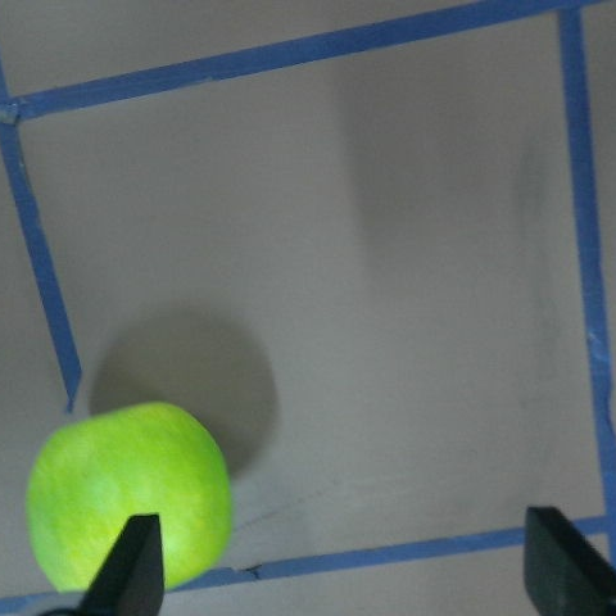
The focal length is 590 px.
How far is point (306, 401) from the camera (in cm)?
27.8
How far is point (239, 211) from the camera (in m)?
0.260
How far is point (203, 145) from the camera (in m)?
0.254
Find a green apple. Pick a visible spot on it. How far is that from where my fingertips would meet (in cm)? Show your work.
Where the fingertips would meet: at (340, 527), depth: about 16.0 cm
Green apple: at (143, 458), depth: about 22.8 cm
Ahead = object depth - fingertip depth = 22.8 - 16.0 = 6.8 cm
Right of the fingertips: about -7.1 cm
Down from the fingertips: about -0.1 cm
Distance = sqrt(ahead^2 + right^2 + down^2) = sqrt(6.8^2 + (-7.1)^2 + (-0.1)^2) = 9.8 cm
